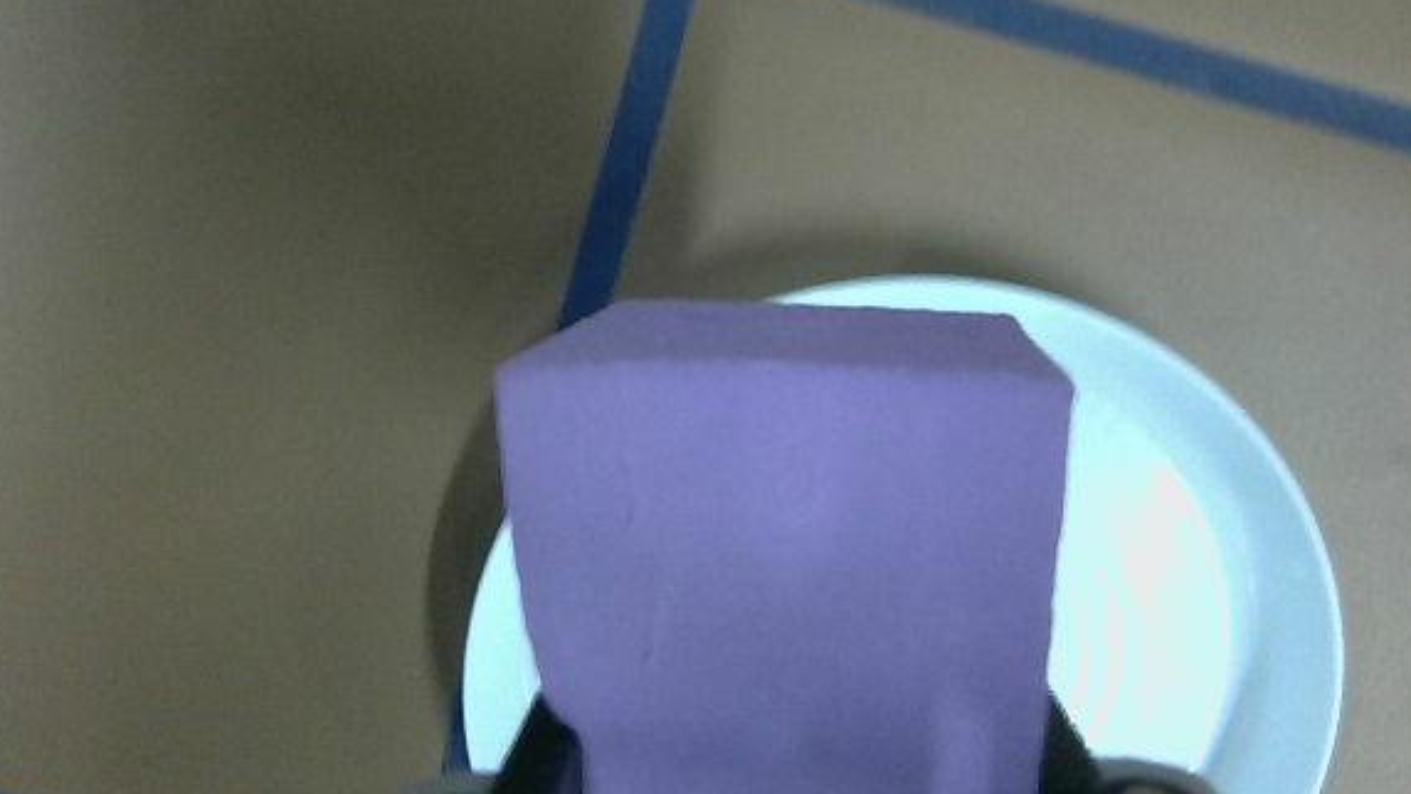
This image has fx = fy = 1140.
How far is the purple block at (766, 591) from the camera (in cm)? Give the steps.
Physical span: about 5.5 cm
Edge pixels: (524, 591), (1052, 591)
Span in pixels = 1052 - 524 = 528 px
Depth = focal length * physical span / span in pixels = 1140 * 5.5 / 528 = 11.9 cm
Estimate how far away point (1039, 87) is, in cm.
24.3
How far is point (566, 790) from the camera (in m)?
0.125
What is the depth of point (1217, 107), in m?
0.244
